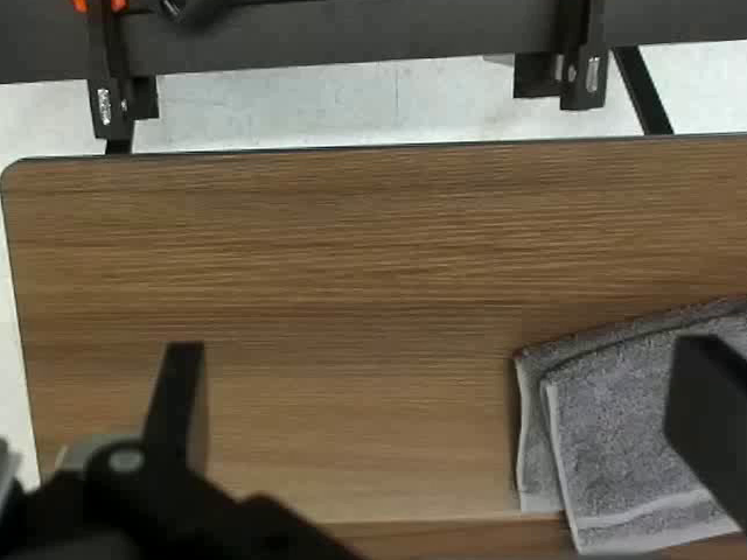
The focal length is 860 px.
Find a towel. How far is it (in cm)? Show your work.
Position in the image: (619, 415)
Opposite edges: (642, 318), (663, 549)
Apparent span = √((663 − 642)² + (549 − 318)²) = 232 px
True span ≈ 17.0 cm
Depth = focal length × true span / apparent span = 860 × 17.0 / 232 = 63.0 cm
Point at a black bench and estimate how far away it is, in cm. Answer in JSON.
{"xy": [356, 30], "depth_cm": 47.5}
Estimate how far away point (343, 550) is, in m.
0.09
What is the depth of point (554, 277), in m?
0.60
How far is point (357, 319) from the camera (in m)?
0.60
